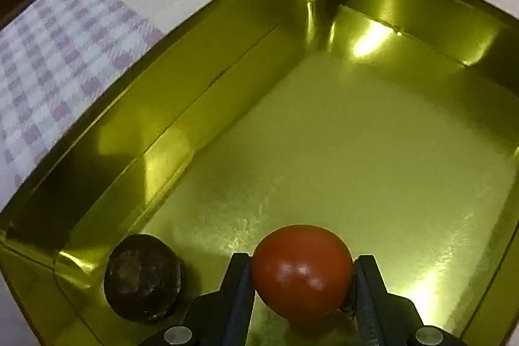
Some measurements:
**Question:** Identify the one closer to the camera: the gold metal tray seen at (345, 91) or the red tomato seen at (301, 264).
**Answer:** the red tomato

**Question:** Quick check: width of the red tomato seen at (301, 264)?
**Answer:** 3.0 cm

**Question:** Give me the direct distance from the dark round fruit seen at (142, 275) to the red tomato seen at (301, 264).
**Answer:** 6.8 cm

